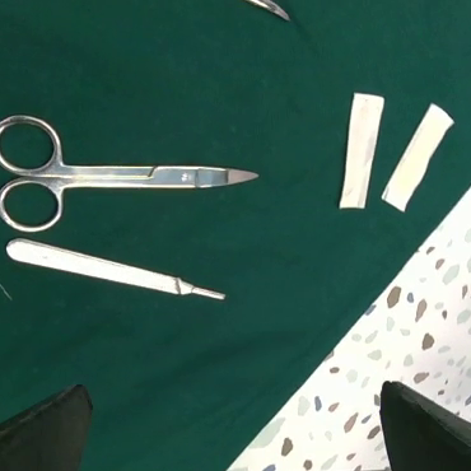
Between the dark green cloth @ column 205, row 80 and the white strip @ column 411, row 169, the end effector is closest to the dark green cloth.
